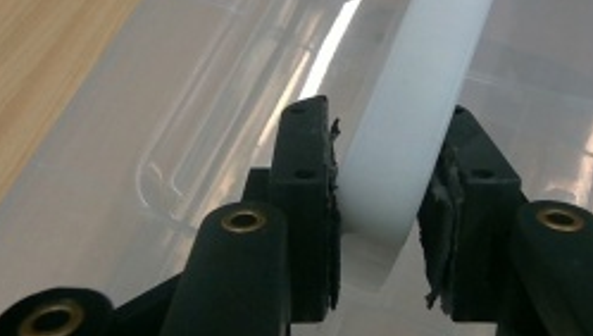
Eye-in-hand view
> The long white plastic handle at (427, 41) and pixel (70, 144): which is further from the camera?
pixel (70, 144)
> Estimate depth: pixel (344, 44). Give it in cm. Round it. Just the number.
35
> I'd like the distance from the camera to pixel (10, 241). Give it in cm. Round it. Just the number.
33
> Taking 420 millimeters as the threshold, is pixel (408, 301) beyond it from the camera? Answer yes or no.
No.
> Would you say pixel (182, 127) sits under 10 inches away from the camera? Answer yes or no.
No.
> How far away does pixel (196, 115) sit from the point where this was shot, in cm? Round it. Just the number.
35
